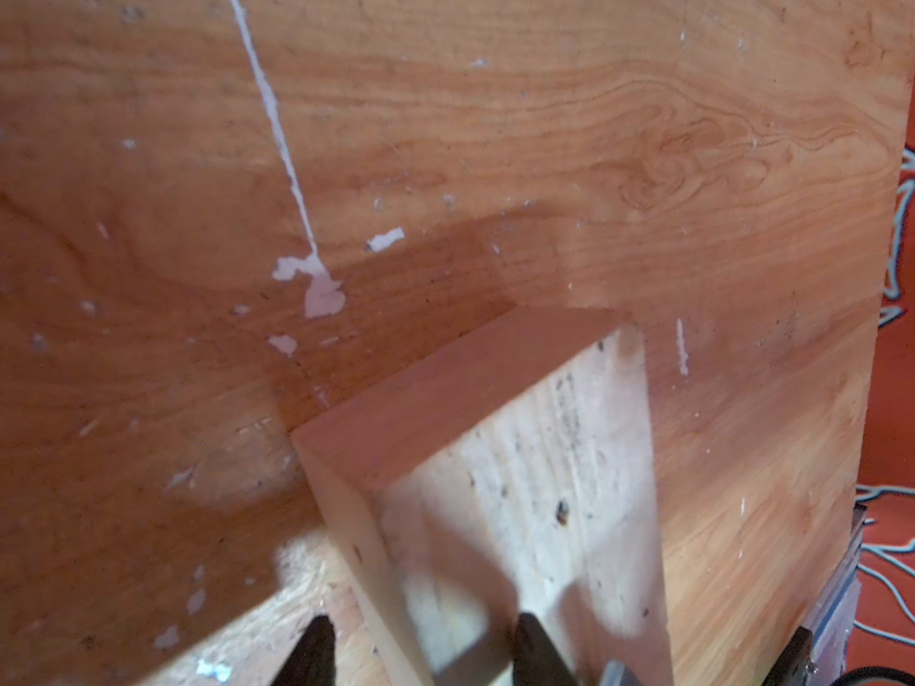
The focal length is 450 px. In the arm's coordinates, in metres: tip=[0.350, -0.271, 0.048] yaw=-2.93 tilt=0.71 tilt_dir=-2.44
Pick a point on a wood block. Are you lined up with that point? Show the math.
Wood block: at (536, 481)
Where the gripper would land if lowered straight down: (422, 638)
Offset right in the image ≈ 0.020 m
Offset up in the image ≈ 0.031 m
Image right, in the arm's axes = (cos(yaw), sin(yaw)) = (cos(-2.93), sin(-2.93)) = (-0.978, -0.210)
Image up, in the arm's axes = (-sin(yaw), cos(yaw)) = (0.210, -0.978)
Move = offset right · image right + offset up · image up = 0.020 · (-0.978, -0.210) + 0.031 · (0.210, -0.978) = (-0.013, -0.035) m
Target = tip + move = (0.350, -0.271) + (-0.013, -0.035) = (0.337, -0.306) m
Length of the move = √((-0.013)² + (-0.035)²) = 0.037 m
Lined up (within 0.02 m)? 0.037 ≥ 0.02, so no
